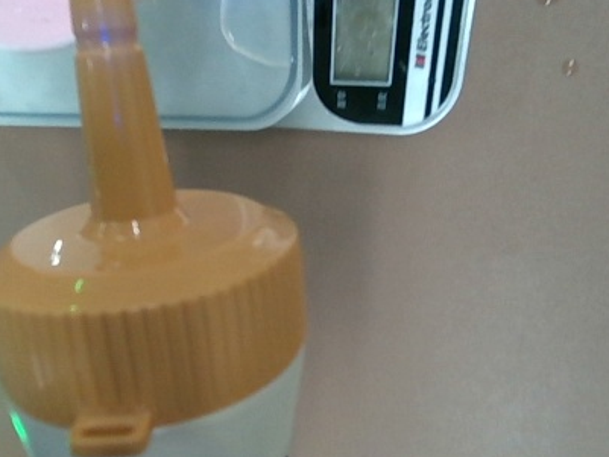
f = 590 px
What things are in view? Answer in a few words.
Orange-capped squeeze bottle, electronic scale, clear tray, tabletop
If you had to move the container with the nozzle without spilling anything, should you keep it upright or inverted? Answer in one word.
Upright
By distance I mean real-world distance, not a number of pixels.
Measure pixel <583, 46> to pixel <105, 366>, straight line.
approx 7.9 inches
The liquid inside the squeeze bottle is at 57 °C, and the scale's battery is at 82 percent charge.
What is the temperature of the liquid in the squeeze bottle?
The liquid in the squeeze bottle is at 57 °C.
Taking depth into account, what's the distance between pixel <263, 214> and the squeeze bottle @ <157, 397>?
It's about 7.2 inches.
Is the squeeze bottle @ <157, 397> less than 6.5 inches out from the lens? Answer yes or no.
yes
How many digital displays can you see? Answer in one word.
One
